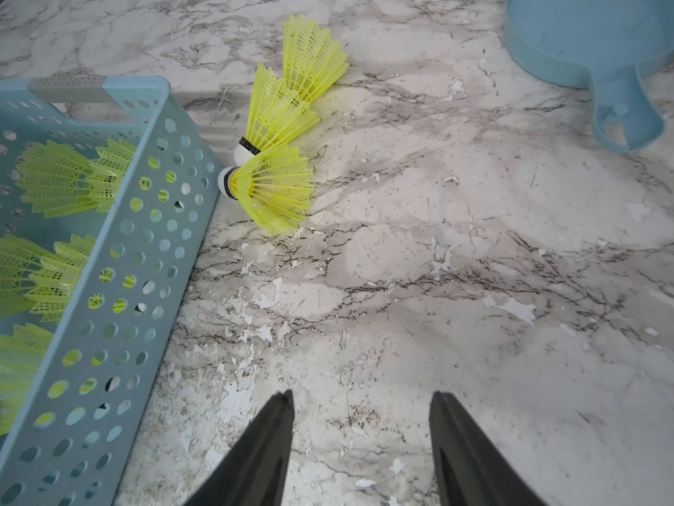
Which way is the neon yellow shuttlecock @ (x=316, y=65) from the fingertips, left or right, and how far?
Best guess: 1.4 inches left.

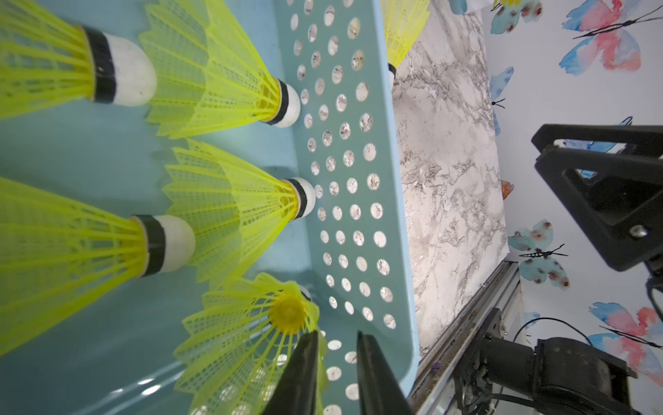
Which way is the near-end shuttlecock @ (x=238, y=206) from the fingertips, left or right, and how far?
Best guess: 1.9 inches left.

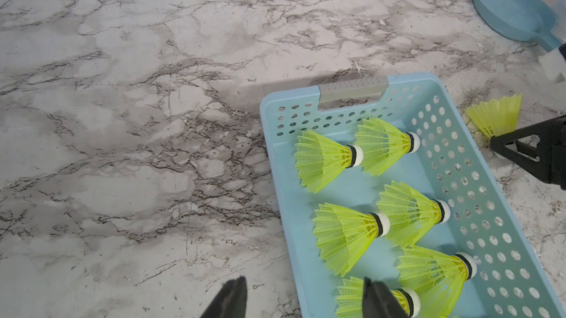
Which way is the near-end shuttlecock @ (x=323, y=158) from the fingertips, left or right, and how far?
Best guess: 0.9 inches right.

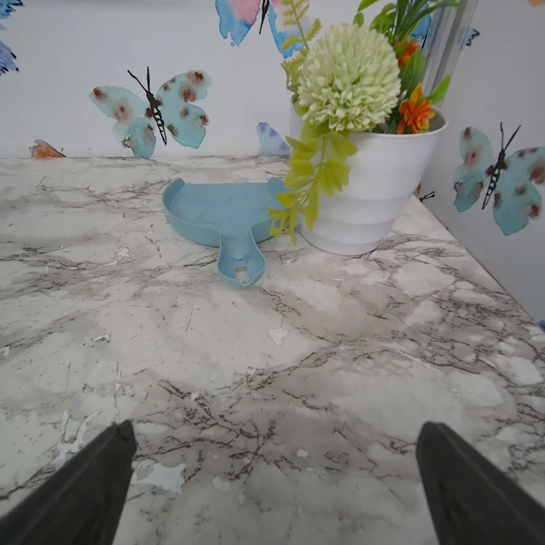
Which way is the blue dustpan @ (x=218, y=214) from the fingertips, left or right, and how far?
Best guess: 2.2 inches left.

